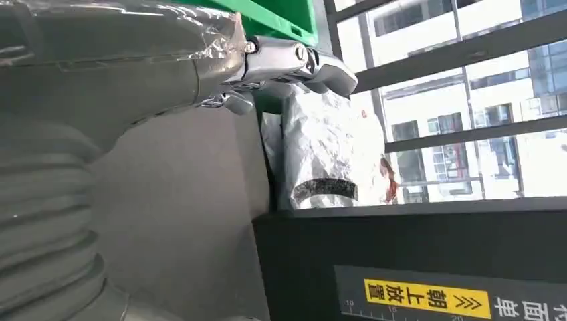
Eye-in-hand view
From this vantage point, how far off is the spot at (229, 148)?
Approximately 29.1 centimeters.
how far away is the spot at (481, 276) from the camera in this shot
19.4 centimeters.
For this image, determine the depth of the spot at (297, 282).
Roughly 27.9 centimeters from the viewpoint.
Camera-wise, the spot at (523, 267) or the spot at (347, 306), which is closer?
Looks like the spot at (523, 267).
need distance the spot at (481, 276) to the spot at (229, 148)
That's roughly 23.5 centimeters.
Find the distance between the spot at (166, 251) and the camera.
Estimated at 20.9 centimeters.
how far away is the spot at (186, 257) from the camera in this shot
The spot at (186, 257) sits about 22.3 centimeters away.
